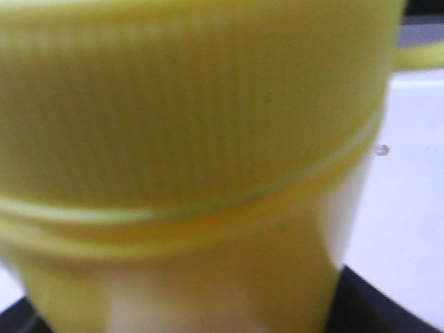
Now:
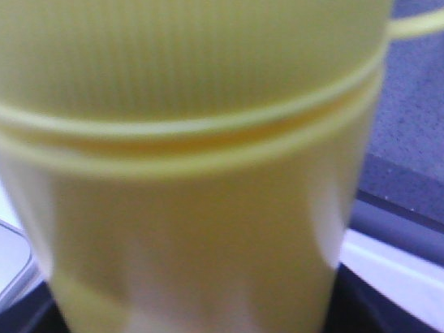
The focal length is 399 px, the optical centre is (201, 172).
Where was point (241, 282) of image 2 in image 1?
moved
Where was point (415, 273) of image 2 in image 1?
out of view
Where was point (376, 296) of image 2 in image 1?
on the gripper
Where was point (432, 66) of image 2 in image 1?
out of view
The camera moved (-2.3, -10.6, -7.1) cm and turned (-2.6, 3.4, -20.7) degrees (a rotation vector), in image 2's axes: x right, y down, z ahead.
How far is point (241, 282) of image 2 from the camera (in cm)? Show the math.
In image 1: it moved, so can't triangulate
Depth ≈ 6.4 cm
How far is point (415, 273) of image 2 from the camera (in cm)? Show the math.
In image 1: out of view, so can't triangulate
Depth ≈ 36.7 cm
